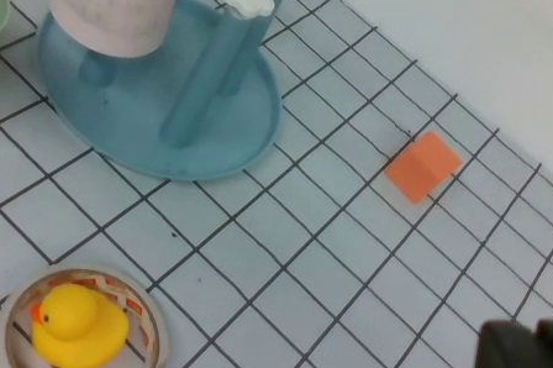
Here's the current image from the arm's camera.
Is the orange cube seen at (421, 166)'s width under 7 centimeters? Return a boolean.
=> True
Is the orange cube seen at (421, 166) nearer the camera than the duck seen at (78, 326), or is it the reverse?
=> The duck.
